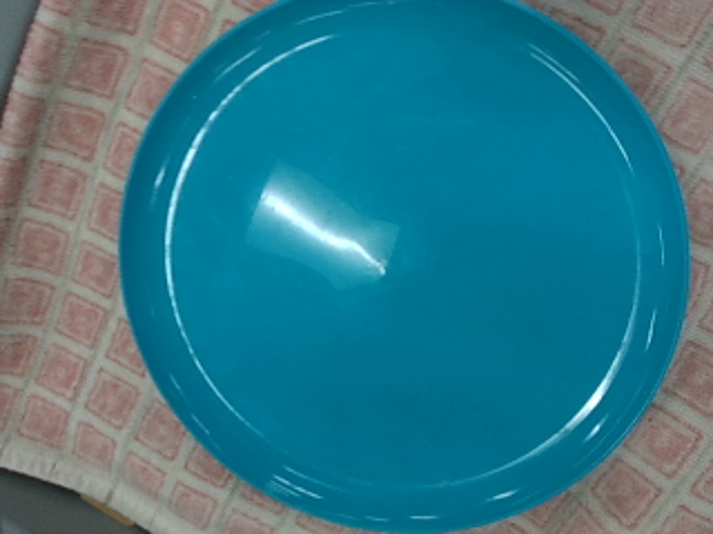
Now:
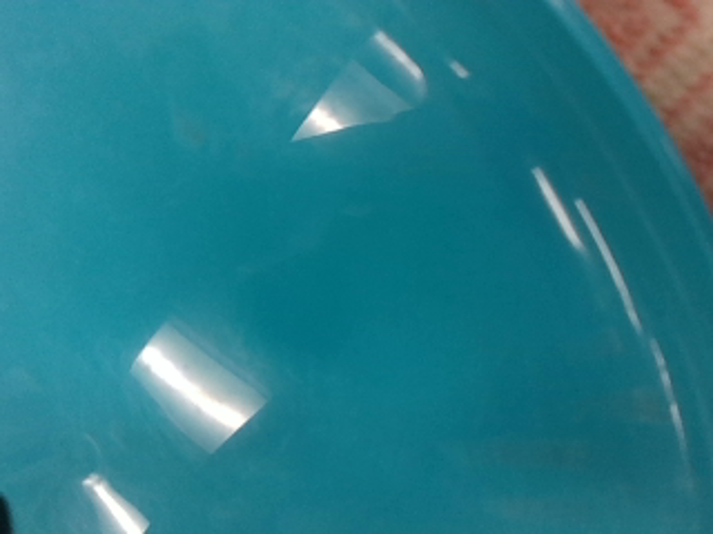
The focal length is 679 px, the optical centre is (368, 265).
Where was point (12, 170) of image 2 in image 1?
[340, 153]
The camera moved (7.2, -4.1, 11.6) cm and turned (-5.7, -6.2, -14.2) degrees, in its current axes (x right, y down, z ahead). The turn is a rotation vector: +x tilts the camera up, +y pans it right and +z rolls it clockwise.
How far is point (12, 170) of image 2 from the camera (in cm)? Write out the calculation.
Match in image 1: (340, 153)
Lens distortion: small
Without the rotation = (340, 153) rotated by (5.7, 6.2, 14.2) degrees = (451, 88)
Shift in x = 451 − 12 = 439 px
Pixels from centre = 451 − 368 = 83 px
Depth = (focal length × move right − pixels from centre × move ahead) ÷ shift = (679 × 7.2 − 83 × 11.6) ÷ 439 = (4888.8 − 962.8) ÷ 439 = 3926 ÷ 439 = 8.9 cm
